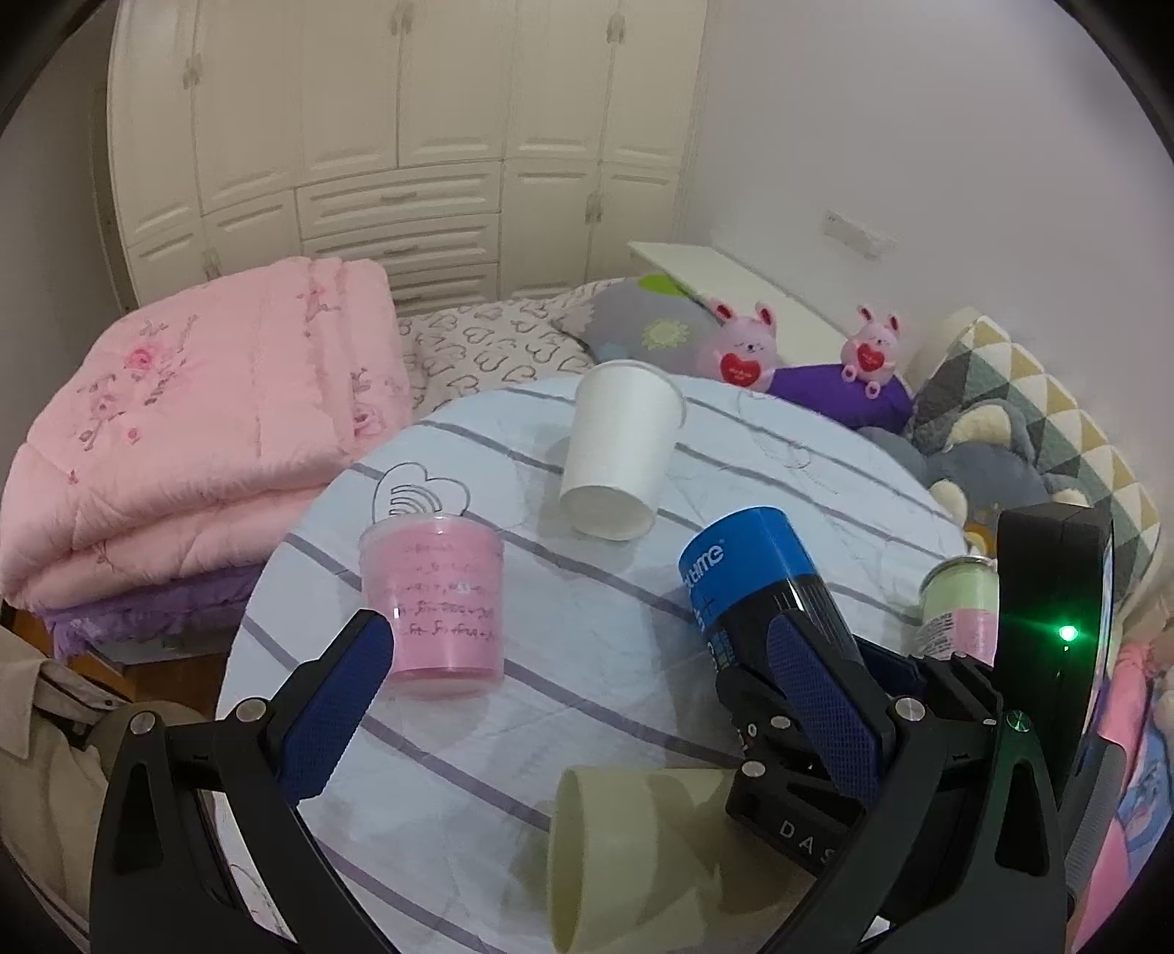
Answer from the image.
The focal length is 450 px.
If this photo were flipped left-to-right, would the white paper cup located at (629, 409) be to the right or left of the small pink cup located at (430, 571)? left
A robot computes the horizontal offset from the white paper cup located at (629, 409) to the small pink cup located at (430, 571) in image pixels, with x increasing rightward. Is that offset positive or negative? negative
